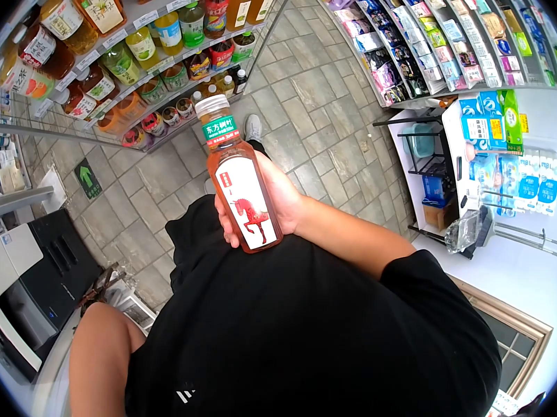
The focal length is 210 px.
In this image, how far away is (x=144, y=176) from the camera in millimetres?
1149

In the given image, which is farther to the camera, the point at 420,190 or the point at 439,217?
the point at 420,190

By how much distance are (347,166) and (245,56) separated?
1146mm

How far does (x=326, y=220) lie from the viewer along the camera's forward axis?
1.042 feet

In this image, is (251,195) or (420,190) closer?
(251,195)

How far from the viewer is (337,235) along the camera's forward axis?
0.318 metres

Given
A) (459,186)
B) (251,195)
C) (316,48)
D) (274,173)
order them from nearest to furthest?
(251,195) → (274,173) → (459,186) → (316,48)

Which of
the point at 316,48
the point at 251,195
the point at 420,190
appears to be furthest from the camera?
the point at 420,190

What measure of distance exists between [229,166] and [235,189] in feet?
0.090

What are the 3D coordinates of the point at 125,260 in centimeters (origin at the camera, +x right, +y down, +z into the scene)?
(-106.7, 36.9, 118.4)

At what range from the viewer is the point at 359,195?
5.554ft

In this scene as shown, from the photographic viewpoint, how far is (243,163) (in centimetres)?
23.2

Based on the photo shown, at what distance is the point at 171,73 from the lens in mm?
568

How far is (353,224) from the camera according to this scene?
317mm

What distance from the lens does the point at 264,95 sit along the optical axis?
1281mm

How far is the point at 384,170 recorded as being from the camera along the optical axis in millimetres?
1730

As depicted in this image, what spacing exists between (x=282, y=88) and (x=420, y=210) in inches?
64.37

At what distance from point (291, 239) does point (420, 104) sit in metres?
1.645

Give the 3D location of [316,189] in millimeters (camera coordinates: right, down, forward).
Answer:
(274, -135, 1526)

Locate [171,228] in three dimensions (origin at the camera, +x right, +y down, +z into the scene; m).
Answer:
(-0.263, 0.050, 0.479)

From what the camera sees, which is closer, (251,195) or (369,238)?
(251,195)

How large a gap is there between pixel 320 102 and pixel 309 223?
1387mm

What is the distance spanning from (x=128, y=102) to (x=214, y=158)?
2.050 feet
